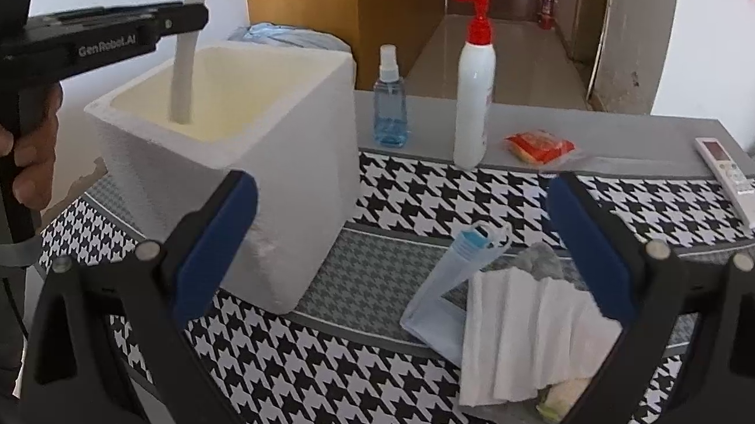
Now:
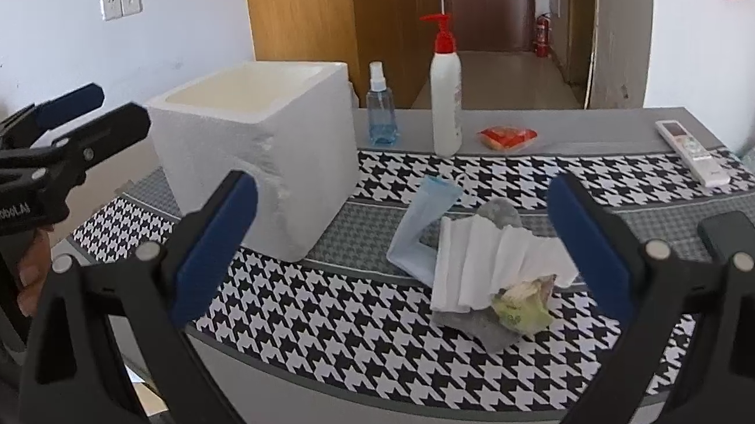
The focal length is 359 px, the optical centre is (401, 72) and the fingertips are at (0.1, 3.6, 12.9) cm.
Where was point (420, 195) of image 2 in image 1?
[453, 254]
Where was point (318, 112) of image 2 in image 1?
[315, 119]
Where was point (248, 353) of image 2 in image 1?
out of view
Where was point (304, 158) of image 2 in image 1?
[295, 193]
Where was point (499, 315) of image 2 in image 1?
[541, 412]
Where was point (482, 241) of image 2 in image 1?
[520, 303]
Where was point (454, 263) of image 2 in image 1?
[488, 337]
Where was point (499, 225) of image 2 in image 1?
[537, 278]
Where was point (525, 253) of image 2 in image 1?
[572, 320]
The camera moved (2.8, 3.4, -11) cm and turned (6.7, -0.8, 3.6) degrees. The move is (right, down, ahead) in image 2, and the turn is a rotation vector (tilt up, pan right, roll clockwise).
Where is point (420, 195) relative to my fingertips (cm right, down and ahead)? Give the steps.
Same point in image 1: (453, 254)
Lens distortion: too large to triangulate
Estimated depth ≈ 30.8 cm
Right of the camera ≈ 1.8 cm
Down from the camera ≈ 11.0 cm
From the fingertips = (right, down, depth) - fingertips = (1.8, 11.0, 30.8) - (0.1, 3.6, 12.9) = (1.7, 7.4, 17.9) cm
Would closing now pinch that exact spot? no
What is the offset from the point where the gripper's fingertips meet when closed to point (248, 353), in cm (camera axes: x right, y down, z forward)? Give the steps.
Same point in image 1: out of view, so can't triangulate
Estimated depth ≈ 20.3 cm
Right of the camera ≈ -12.4 cm
Down from the camera ≈ 22.8 cm
From the fingertips = (right, down, depth) - fingertips = (-12.4, 22.8, 20.3) - (0.1, 3.6, 12.9) = (-12.5, 19.2, 7.4) cm
Would closing now pinch that exact spot? no
